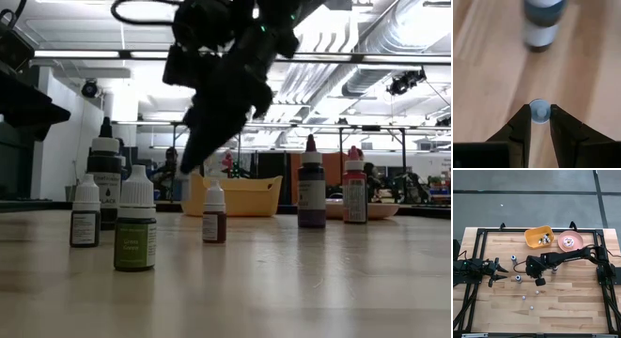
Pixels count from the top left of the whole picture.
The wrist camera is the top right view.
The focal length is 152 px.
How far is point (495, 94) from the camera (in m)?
0.173
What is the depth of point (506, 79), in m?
0.176
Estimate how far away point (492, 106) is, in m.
0.170
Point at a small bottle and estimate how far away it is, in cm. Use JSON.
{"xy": [539, 112], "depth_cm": 10.3}
